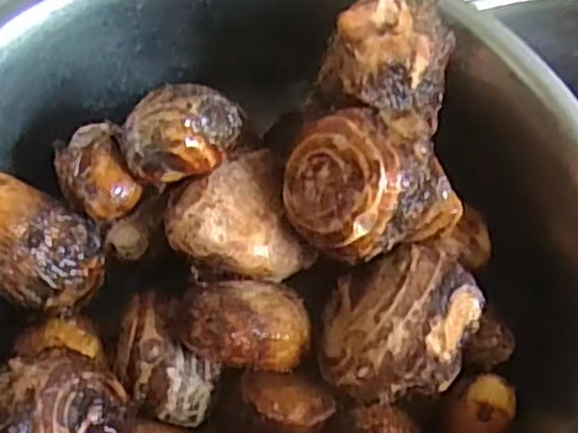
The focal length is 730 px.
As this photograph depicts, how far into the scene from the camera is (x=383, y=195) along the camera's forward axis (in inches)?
7.36

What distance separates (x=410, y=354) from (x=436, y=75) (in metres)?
0.085

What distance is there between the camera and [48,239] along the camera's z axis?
7.91 inches

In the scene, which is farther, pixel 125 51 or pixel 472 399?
pixel 125 51

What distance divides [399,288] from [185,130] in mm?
69

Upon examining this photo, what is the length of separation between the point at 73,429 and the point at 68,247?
54 mm

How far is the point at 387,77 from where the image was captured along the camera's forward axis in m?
0.207

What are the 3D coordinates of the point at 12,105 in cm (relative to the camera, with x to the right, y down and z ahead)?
(-8.5, -3.4, 22.0)

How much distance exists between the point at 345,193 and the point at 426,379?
0.051 meters

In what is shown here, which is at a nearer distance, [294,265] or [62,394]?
[62,394]

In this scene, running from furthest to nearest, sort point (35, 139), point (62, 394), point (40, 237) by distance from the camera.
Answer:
1. point (35, 139)
2. point (40, 237)
3. point (62, 394)

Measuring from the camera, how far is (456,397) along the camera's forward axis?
0.214 metres

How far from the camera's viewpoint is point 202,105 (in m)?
0.196

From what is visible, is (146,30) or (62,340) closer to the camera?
(62,340)

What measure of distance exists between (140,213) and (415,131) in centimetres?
8.6

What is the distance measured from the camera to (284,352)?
0.192 meters

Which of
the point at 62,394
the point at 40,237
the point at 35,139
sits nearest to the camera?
the point at 62,394

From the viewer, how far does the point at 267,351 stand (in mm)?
188

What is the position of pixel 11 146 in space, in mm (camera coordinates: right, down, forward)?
(-88, -22, 228)

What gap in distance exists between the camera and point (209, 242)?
196 millimetres

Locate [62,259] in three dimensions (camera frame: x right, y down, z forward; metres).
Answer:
(-0.064, 0.012, 0.203)

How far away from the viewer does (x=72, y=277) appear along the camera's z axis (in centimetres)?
20.6

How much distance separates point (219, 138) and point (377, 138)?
0.140 feet
